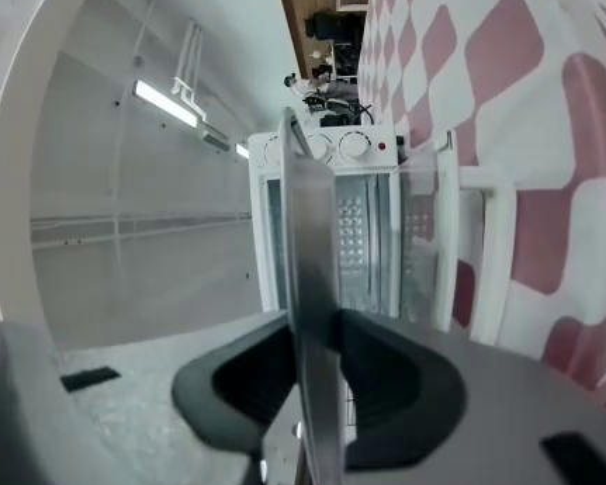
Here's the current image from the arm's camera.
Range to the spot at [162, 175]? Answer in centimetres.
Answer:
Roughly 296.4 cm.
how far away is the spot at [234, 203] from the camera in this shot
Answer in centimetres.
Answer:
Estimated at 546.9 cm.
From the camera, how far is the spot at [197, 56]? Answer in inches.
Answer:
Somewhere near 91.3 in.
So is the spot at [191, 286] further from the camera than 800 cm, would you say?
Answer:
nope
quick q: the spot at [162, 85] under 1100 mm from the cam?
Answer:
nope
